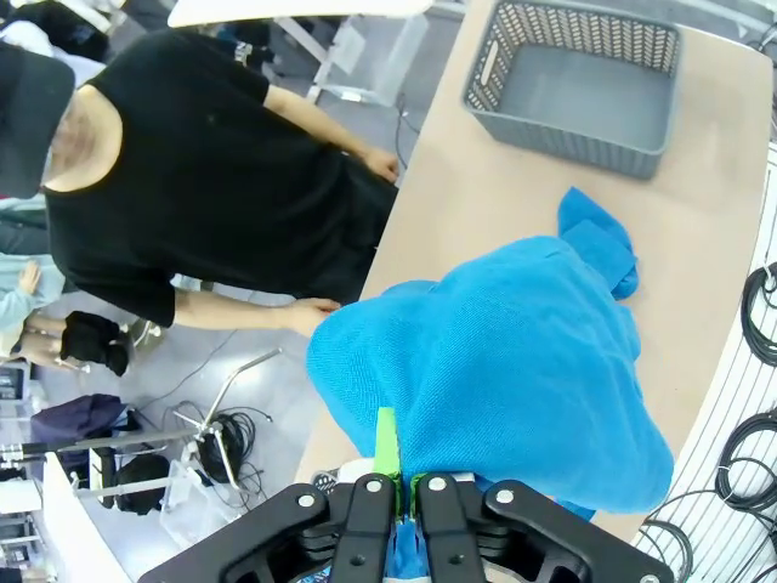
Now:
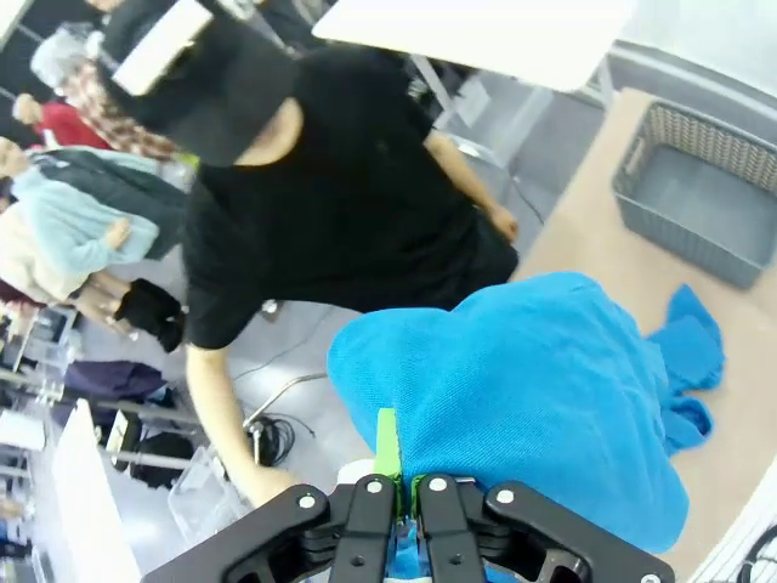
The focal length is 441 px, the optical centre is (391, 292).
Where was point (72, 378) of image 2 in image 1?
[37, 430]
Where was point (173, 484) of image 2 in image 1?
[161, 504]
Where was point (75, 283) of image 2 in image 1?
[13, 337]
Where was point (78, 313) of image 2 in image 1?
[31, 363]
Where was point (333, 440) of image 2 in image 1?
[288, 419]
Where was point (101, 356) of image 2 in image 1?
[62, 398]
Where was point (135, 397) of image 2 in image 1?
[101, 430]
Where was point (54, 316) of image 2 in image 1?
[11, 372]
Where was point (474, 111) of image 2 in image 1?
[351, 56]
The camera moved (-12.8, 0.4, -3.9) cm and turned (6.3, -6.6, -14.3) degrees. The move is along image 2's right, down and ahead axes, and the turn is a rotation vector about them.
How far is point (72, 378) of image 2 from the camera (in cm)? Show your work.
In image 1: (37, 430)
Lens distortion: too large to triangulate
Depth ~ 212.9 cm
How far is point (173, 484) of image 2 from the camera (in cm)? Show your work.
In image 1: (161, 504)
Lens distortion: too large to triangulate
Depth ~ 231.6 cm
